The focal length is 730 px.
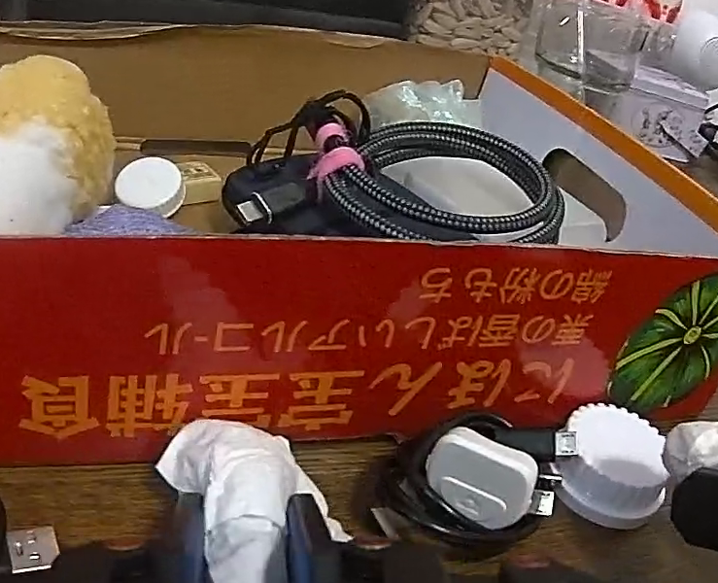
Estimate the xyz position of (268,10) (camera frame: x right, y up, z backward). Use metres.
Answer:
(-0.056, 0.191, -0.463)

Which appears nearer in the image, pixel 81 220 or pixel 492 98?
pixel 81 220

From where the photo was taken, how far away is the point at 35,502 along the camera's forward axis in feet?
0.532

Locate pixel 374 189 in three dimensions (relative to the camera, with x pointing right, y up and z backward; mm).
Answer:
(6, 35, -248)

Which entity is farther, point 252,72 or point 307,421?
point 252,72

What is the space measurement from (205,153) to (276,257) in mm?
232

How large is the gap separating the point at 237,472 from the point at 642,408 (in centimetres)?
15.7

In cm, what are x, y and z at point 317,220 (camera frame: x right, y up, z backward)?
(-1.4, 2.5, -25.5)

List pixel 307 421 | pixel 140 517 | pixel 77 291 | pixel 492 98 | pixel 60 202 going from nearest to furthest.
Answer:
1. pixel 77 291
2. pixel 140 517
3. pixel 307 421
4. pixel 60 202
5. pixel 492 98

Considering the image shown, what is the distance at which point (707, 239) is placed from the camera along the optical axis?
25.5 cm

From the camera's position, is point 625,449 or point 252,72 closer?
point 625,449

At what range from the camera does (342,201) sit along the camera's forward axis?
244 mm

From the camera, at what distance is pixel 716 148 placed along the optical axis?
0.641m

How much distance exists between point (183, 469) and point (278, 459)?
2.8 centimetres

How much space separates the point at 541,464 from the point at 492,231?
0.082 metres

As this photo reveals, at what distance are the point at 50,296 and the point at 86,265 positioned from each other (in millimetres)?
11

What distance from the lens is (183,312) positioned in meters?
0.156

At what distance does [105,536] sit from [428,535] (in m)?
0.081

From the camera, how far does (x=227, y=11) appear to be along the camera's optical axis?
17.92 inches

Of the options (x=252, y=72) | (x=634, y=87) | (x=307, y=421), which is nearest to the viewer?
(x=307, y=421)

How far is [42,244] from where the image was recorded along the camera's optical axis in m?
0.135

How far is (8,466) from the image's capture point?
0.169 m

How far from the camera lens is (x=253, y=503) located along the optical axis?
13.3cm
